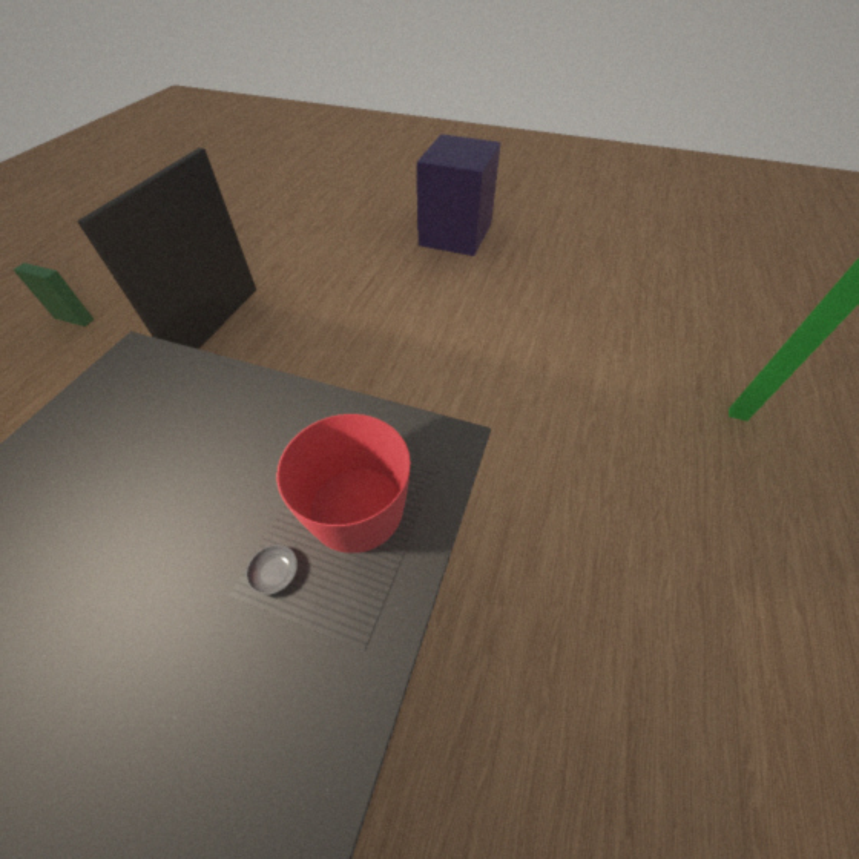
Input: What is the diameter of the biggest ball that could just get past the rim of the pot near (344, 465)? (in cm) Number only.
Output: 25.3
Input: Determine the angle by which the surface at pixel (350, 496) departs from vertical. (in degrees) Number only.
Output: 90
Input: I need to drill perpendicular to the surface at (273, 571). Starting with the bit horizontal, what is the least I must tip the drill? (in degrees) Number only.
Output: 90
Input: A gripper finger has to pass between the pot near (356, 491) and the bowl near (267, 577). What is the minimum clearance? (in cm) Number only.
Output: 5.4
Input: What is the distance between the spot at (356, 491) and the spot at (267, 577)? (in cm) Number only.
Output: 26.0
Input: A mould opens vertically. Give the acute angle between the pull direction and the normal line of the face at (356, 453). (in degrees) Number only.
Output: 82
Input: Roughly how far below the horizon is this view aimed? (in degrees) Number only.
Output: 53
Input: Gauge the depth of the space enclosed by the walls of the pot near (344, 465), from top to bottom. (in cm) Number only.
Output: 18.2
